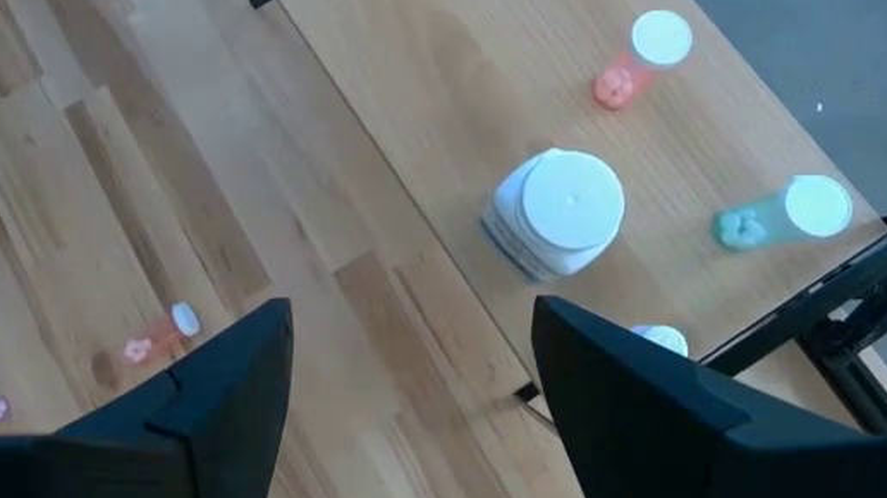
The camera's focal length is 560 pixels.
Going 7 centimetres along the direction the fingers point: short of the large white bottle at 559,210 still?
Yes

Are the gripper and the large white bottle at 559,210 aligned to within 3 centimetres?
No

